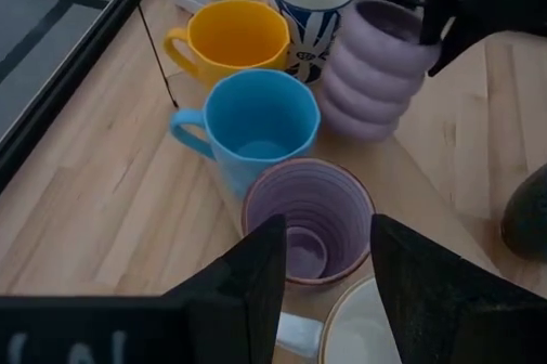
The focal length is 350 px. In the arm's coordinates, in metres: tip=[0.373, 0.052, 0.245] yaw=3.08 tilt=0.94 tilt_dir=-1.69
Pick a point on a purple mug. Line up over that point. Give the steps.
Purple mug: pixel (309, 222)
Where the gripper would land: (292, 345)
Error right in the picture ≈ 0.009 m
Error up in the picture ≈ 0.088 m
Picture right, in the arm's axes = (cos(yaw), sin(yaw)) = (cos(3.08), sin(3.08)) = (-0.998, 0.062)
Picture up, in the arm's axes = (-sin(yaw), cos(yaw)) = (-0.062, -0.998)
Move = error right × picture right + error up × picture up = 0.009 × (-0.998, 0.062) + 0.088 × (-0.062, -0.998) = (-0.014, -0.087) m
Goal = tip + move = (0.373, 0.052) + (-0.014, -0.087) = (0.359, -0.035) m
Length of the move = √((-0.014)² + (-0.087)²) = 0.088 m
Lined up to begin with (within 0.02 m)? 0.088 ≥ 0.02, so no
